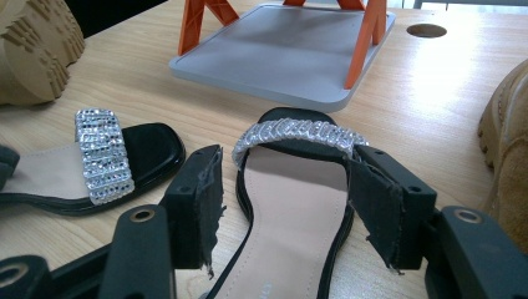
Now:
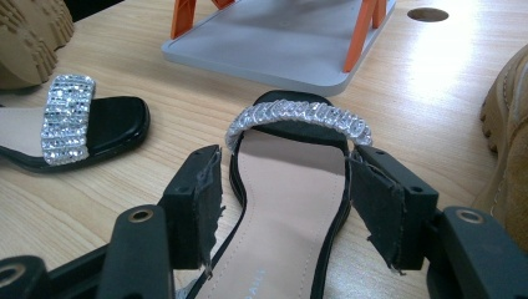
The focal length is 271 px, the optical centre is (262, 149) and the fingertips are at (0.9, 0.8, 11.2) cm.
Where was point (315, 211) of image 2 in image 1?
[318, 226]
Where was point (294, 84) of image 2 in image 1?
[297, 100]
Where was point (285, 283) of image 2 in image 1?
[291, 296]
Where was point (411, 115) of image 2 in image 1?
[411, 130]
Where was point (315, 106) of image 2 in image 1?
[318, 125]
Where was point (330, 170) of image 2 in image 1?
[333, 185]
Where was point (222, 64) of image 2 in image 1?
[228, 80]
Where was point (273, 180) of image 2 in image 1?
[278, 195]
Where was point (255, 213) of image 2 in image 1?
[262, 228]
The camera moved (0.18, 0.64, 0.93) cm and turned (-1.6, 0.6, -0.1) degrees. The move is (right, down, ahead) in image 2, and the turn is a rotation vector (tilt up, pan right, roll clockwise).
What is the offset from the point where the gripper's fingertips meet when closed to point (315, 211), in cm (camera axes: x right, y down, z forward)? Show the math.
In image 1: (318, 226)
Lens distortion: small
Without the rotation = (318, 226) rotated by (1.6, -0.6, 0.1) degrees = (315, 218)
Parallax in y = 218 − 211 = 7 px, too small to triangulate
Depth ≈ 15.5 cm
Right of the camera = (x − centre x) × depth / focal length = (315 − 262) × 15.5 / 271 = 3.0 cm
Down from the camera = (y − centre y) × depth / focal length = (211 − 149) × 15.5 / 271 = 3.5 cm
Offset = (right, down, depth) − fingertips = (3.0, 3.5, 15.5) − (0.9, 0.8, 11.2) = (2.1, 2.7, 4.3) cm
Between the fingers? no
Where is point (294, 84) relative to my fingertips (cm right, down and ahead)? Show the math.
In image 1: (297, 100)
Lens distortion: small
Without the rotation = (297, 100) rotated by (1.6, -0.6, 0.1) degrees = (294, 92)
Parallax in y = 92 − 84 = 8 px, too small to triangulate
Depth ≈ 26.7 cm
Right of the camera = (x − centre x) × depth / focal length = (294 − 262) × 26.7 / 271 = 3.2 cm
Down from the camera = (y − centre y) × depth / focal length = (84 − 149) × 26.7 / 271 = -6.4 cm
Offset = (right, down, depth) − fingertips = (3.2, -6.4, 26.7) − (0.9, 0.8, 11.2) = (2.3, -7.2, 15.5) cm
Between the fingers? no
